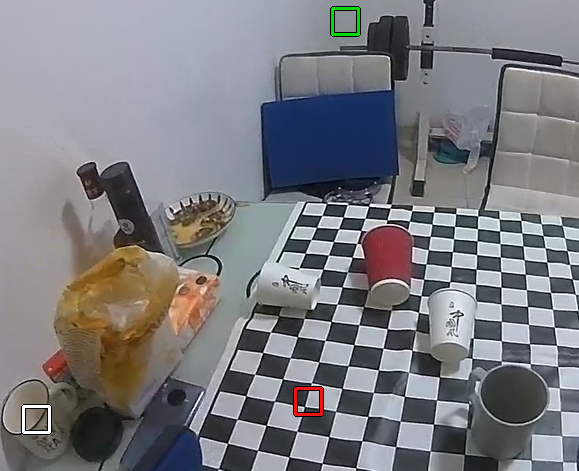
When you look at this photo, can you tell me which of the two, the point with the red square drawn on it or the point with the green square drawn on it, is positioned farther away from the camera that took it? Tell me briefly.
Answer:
The point with the green square drawn on it is the farther one.
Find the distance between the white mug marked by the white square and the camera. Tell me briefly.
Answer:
About 0.607 m.
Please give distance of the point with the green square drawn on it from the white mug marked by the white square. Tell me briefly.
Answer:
Estimated: 2.349 m.
